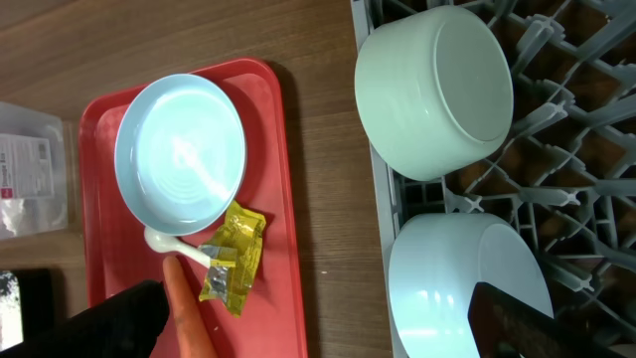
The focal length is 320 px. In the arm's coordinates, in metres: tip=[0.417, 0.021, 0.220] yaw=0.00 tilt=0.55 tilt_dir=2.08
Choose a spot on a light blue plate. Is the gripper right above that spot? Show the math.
Light blue plate: at (180, 145)
Where the gripper would land: (382, 224)
Gap right in the image ≈ -0.238 m
Gap up in the image ≈ 0.085 m
Image right, in the arm's axes = (cos(yaw), sin(yaw)) = (cos(0.00), sin(0.00)) = (1.000, 0.000)
Image up, in the arm's axes = (-sin(yaw), cos(yaw)) = (0.000, 1.000)
Move = gap right * image right + gap up * image up = -0.238 * (1.000, 0.000) + 0.085 * (0.000, 1.000) = (-0.238, 0.085) m
Goal = tip + move = (0.417, 0.021) + (-0.238, 0.085) = (0.179, 0.106) m
Distance to move = sqrt((-0.238)^2 + 0.085^2) = 0.253 m
Lined up (within 0.02 m)? 0.253 >= 0.02, so no
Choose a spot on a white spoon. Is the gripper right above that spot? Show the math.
White spoon: at (162, 243)
Where the gripper would land: (382, 224)
Gap right in the image ≈ -0.256 m
Gap up in the image ≈ -0.032 m
Image right, in the arm's axes = (cos(yaw), sin(yaw)) = (cos(0.00), sin(0.00)) = (1.000, 0.000)
Image up, in the arm's axes = (-sin(yaw), cos(yaw)) = (0.000, 1.000)
Move = gap right * image right + gap up * image up = -0.256 * (1.000, 0.000) + (-0.032) * (0.000, 1.000) = (-0.256, -0.032) m
Goal = tip + move = (0.417, 0.021) + (-0.256, -0.032) = (0.161, -0.011) m
Distance to move = sqrt((-0.256)^2 + (-0.032)^2) = 0.258 m
Lined up (within 0.02 m)? 0.258 >= 0.02, so no
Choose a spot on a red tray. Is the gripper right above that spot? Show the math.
Red tray: at (263, 334)
Where the gripper would land: (382, 224)
Gap right in the image ≈ -0.126 m
Gap up in the image ≈ -0.124 m
Image right, in the arm's axes = (cos(yaw), sin(yaw)) = (cos(0.00), sin(0.00)) = (1.000, 0.000)
Image up, in the arm's axes = (-sin(yaw), cos(yaw)) = (0.000, 1.000)
Move = gap right * image right + gap up * image up = -0.126 * (1.000, 0.000) + (-0.124) * (0.000, 1.000) = (-0.126, -0.124) m
Goal = tip + move = (0.417, 0.021) + (-0.126, -0.124) = (0.291, -0.103) m
Distance to move = sqrt((-0.126)^2 + (-0.124)^2) = 0.177 m
Lined up (within 0.02 m)? 0.177 >= 0.02, so no
